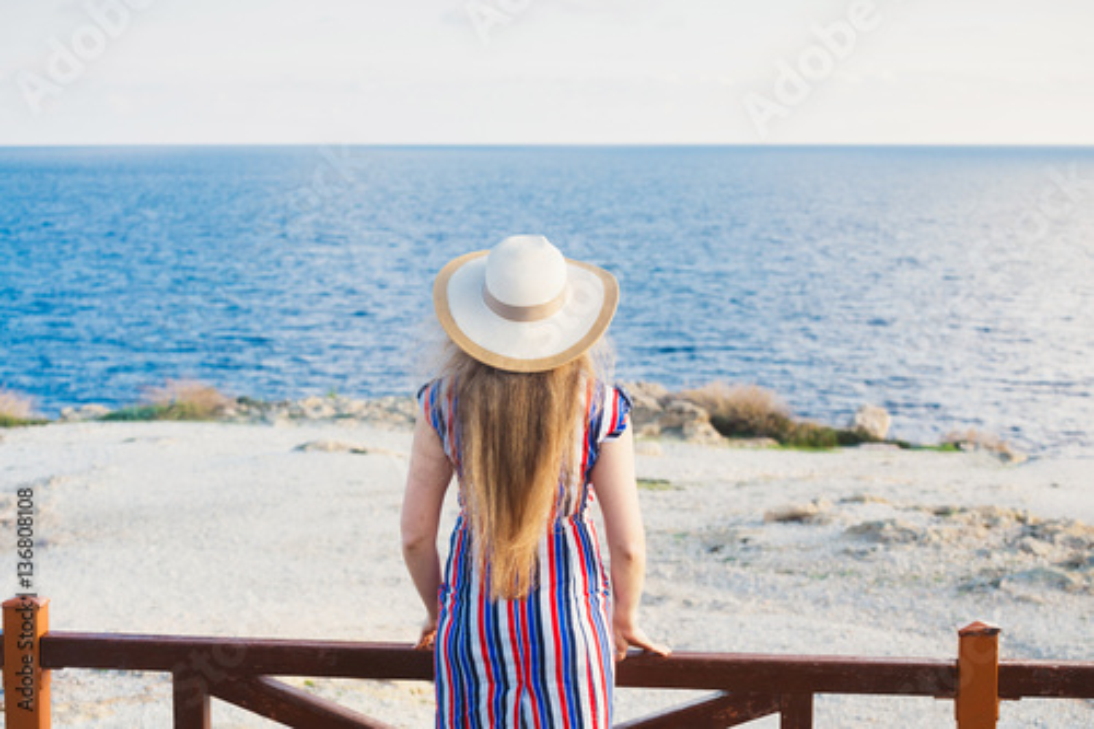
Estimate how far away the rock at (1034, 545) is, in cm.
891.8
